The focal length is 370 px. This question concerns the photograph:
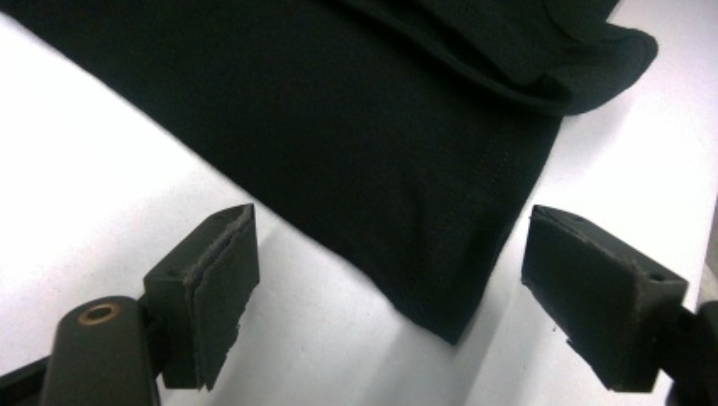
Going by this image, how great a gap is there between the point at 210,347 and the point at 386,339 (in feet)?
0.17

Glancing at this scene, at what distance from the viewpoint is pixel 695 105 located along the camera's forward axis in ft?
0.51

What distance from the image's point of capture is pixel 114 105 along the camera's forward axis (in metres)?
0.12

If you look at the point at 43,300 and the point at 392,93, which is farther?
the point at 392,93

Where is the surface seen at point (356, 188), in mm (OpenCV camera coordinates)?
(-1, -5, 117)

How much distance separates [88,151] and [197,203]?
3.8cm

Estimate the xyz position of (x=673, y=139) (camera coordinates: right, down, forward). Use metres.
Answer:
(0.126, -0.026, 0.147)

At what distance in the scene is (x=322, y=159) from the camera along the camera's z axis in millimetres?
119

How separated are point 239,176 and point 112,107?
0.162 feet

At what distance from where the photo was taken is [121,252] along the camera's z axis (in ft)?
0.33

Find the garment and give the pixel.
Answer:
(381,127)

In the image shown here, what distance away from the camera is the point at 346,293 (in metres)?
0.10

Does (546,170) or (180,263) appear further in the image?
(546,170)

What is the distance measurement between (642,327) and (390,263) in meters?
0.06

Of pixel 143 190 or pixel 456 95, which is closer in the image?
pixel 143 190

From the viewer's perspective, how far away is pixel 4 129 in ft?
0.36

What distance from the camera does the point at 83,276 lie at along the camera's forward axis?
0.10 metres

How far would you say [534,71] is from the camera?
138 mm
